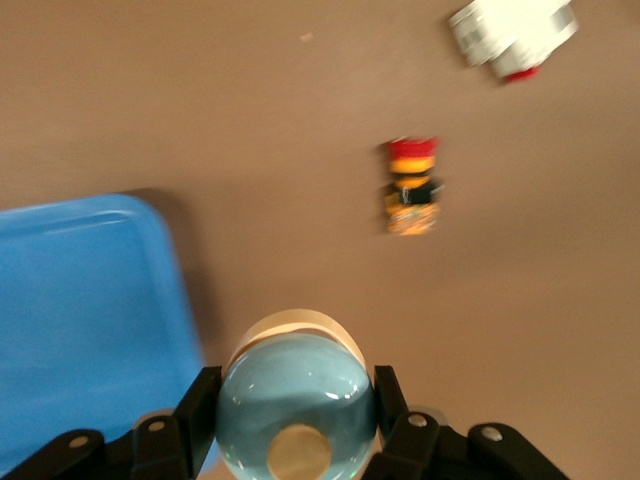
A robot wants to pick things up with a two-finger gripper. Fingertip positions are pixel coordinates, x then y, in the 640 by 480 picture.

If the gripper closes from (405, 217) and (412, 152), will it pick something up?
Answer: No

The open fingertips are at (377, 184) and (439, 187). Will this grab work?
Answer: Yes

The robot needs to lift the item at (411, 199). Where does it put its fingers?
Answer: [[377, 185], [439, 186]]

